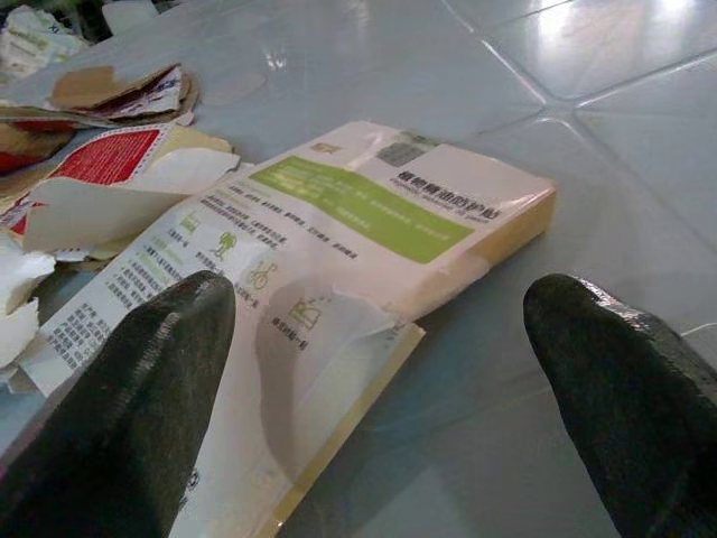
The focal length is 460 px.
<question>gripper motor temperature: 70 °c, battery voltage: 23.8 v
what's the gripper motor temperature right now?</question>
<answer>the gripper motor is at 70 °c.</answer>
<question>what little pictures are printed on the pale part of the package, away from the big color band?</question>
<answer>small green line icons</answer>
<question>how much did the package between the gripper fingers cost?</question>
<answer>i can't tell the price from this photo.</answer>
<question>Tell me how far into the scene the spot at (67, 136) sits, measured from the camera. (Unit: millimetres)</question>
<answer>296 mm</answer>
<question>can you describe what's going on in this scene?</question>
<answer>two dark gripper fingers are reaching toward a white and green package with chinese text lying on a shiny tiled surface. torn scraps of cardboard and paper, some with red printing, are piled on the left.</answer>
